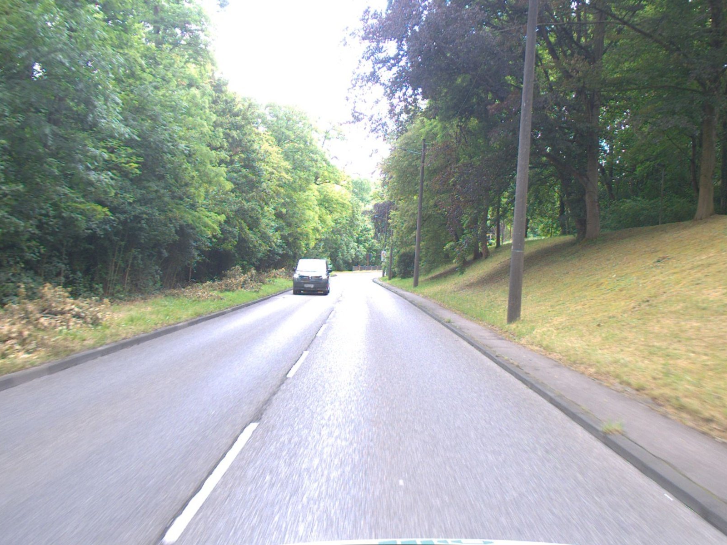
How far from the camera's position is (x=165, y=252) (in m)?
27.0

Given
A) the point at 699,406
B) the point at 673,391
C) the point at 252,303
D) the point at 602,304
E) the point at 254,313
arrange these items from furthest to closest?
the point at 252,303, the point at 254,313, the point at 602,304, the point at 673,391, the point at 699,406

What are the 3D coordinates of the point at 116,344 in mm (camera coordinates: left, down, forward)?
(4364, 1203, 13186)

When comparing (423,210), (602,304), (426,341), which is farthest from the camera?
(423,210)

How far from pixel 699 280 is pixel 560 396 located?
8890mm

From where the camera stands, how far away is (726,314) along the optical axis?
1204 centimetres

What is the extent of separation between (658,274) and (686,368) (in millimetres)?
10089

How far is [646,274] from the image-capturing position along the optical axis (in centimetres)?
1886

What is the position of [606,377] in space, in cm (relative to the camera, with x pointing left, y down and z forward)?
(-341, 141, 1017)

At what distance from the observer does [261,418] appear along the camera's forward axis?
7.41 m

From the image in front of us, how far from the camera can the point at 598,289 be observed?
20035 mm

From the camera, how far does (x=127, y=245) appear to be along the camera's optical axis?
78.9ft

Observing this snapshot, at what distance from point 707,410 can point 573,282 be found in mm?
16212

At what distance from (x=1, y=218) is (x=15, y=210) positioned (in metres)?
1.49

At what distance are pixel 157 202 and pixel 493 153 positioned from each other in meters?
17.1

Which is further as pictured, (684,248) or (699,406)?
(684,248)

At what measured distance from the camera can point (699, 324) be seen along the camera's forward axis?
12.0 meters

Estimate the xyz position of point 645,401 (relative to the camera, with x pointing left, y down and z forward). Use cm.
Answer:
(-319, 139, 818)

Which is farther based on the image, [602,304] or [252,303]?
[252,303]

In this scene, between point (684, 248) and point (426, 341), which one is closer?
point (426, 341)

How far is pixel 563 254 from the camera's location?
111 ft

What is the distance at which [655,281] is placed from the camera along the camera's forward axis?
1735 cm

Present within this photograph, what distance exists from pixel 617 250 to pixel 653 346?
16486mm
